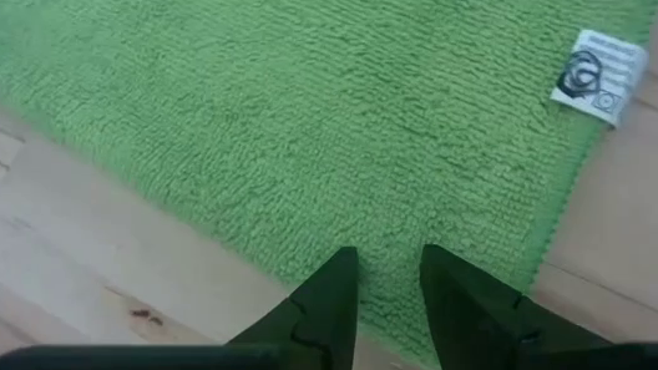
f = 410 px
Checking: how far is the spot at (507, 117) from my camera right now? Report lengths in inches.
4.2

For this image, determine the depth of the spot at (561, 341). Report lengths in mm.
57

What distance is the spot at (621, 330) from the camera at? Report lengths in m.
0.095

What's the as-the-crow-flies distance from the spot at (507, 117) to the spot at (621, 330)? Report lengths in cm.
6.1

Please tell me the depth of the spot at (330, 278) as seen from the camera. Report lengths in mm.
83

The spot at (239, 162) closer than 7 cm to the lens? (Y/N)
N

